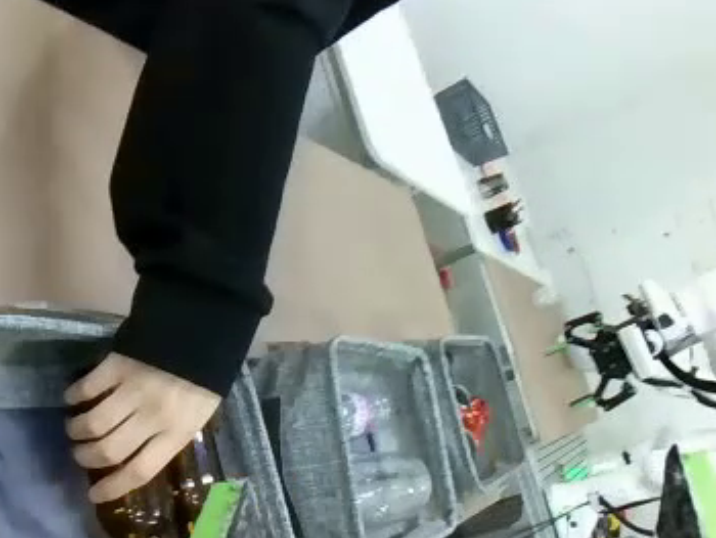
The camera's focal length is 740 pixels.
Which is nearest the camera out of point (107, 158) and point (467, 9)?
point (107, 158)
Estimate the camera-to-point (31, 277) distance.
about 0.52 metres
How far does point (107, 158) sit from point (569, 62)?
about 3.15 metres
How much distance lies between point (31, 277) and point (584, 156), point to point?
about 3.70 metres
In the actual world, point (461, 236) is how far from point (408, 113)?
about 0.53 metres
